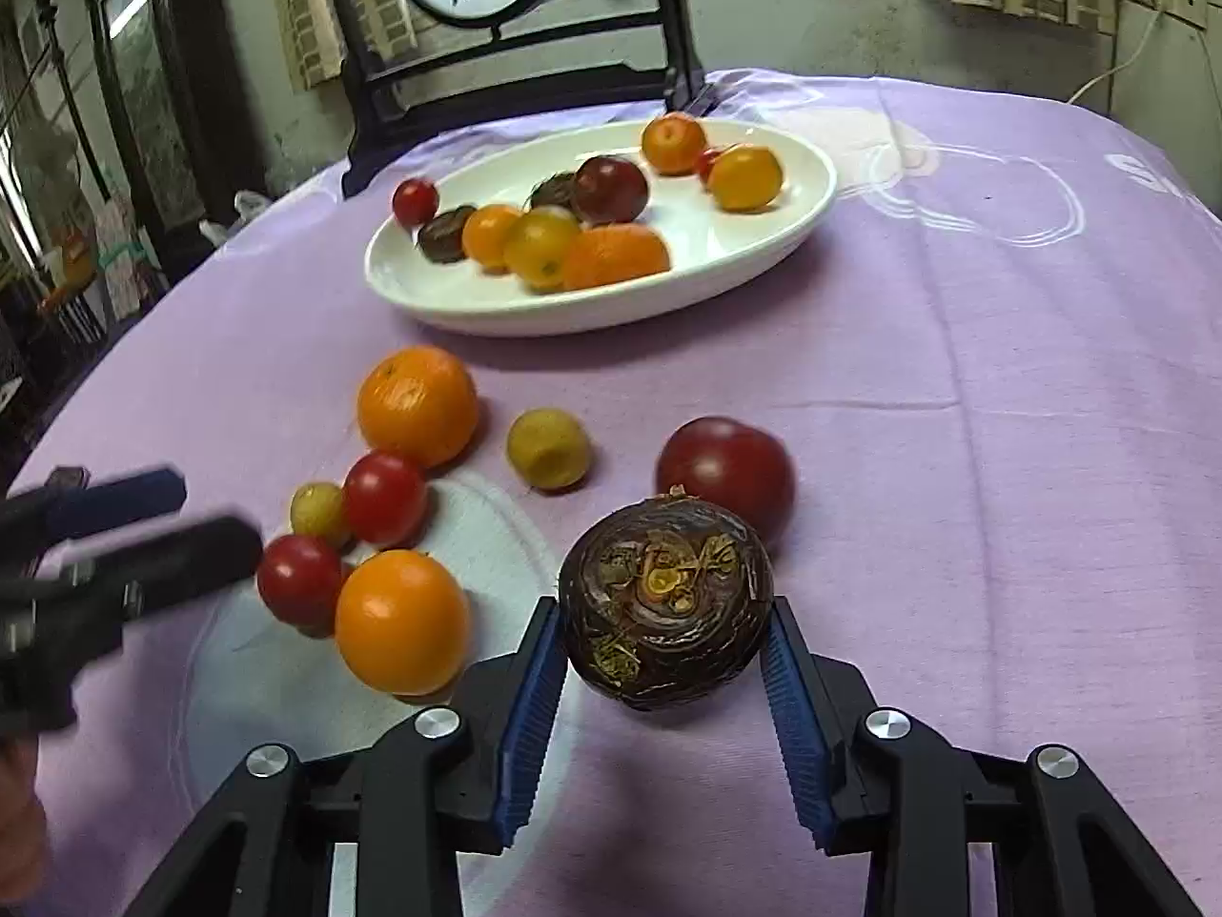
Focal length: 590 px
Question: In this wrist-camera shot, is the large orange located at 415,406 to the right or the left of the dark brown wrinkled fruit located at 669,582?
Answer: left

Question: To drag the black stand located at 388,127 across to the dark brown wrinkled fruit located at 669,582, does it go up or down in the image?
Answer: down

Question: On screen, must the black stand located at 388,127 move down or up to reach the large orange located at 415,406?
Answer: down

